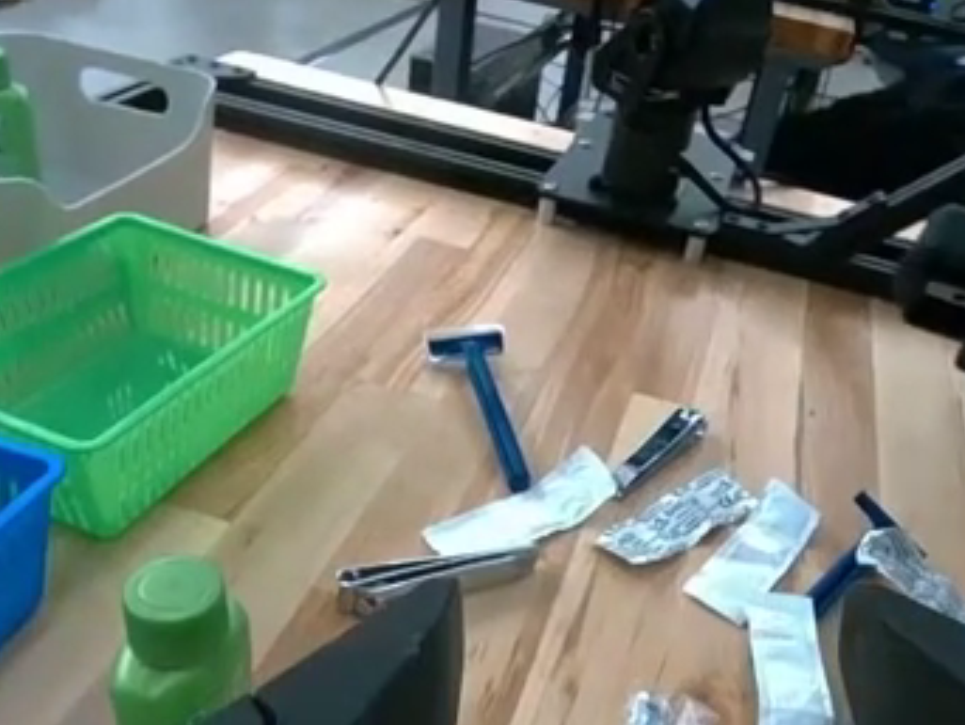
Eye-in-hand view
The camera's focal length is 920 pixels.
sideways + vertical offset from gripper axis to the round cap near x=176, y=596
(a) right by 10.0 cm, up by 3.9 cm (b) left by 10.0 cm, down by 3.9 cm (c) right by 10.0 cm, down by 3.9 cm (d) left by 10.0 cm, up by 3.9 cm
b
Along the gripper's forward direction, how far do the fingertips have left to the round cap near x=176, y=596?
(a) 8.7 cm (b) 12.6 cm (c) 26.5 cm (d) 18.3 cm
a
